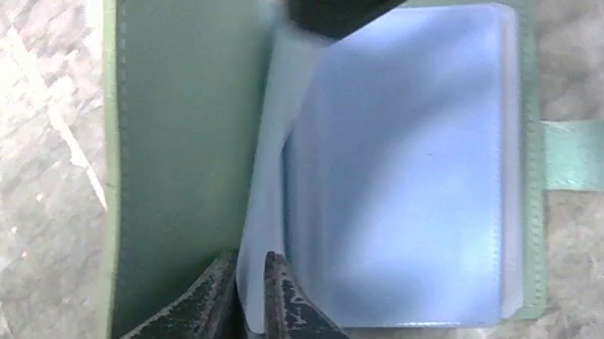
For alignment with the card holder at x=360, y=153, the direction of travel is right.
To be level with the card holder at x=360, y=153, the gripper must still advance 4.2 cm.
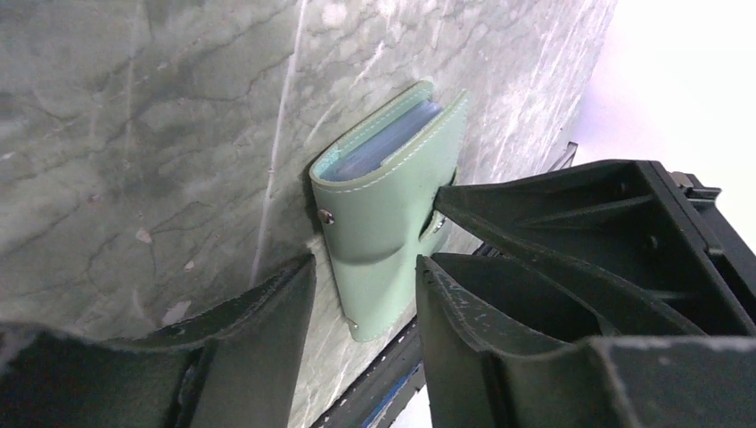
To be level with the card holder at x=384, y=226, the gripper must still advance 0.6 cm.
